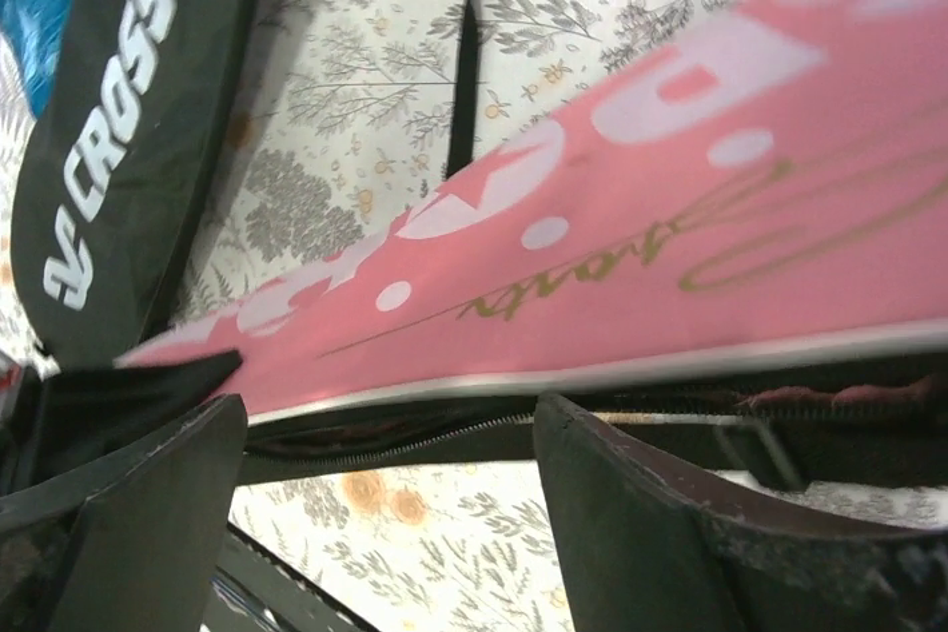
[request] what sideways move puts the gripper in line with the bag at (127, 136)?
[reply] 20.6 cm to the left
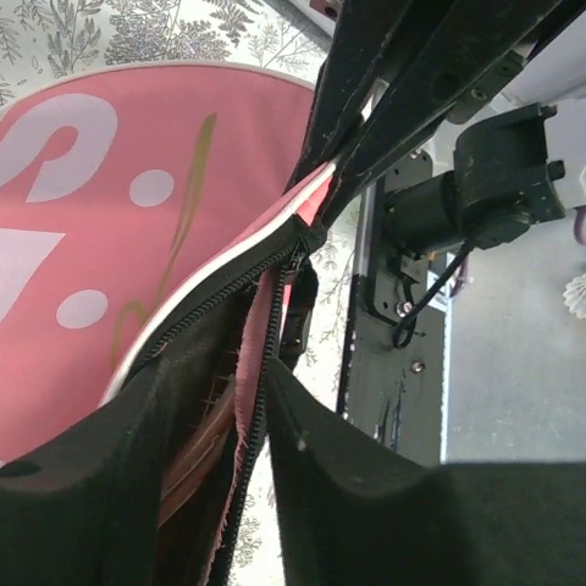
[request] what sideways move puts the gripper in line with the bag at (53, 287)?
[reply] 6.6 cm to the left
